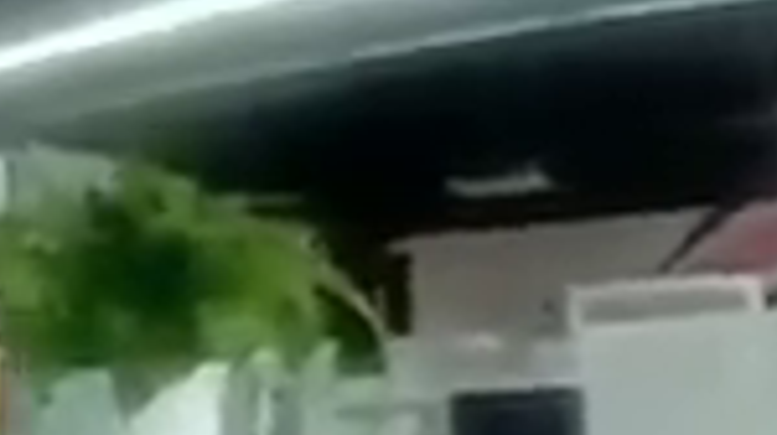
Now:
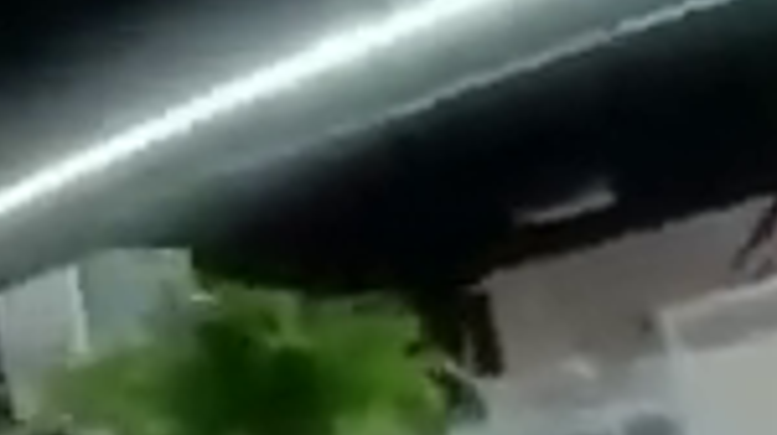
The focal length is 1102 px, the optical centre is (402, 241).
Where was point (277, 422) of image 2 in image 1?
[148, 302]
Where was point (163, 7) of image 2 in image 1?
out of view
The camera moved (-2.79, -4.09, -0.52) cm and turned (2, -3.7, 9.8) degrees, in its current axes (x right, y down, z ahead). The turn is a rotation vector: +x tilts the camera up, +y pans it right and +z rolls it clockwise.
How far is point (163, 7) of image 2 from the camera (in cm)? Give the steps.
Same point in image 1: out of view, so can't triangulate
Depth ≈ 383.4 cm
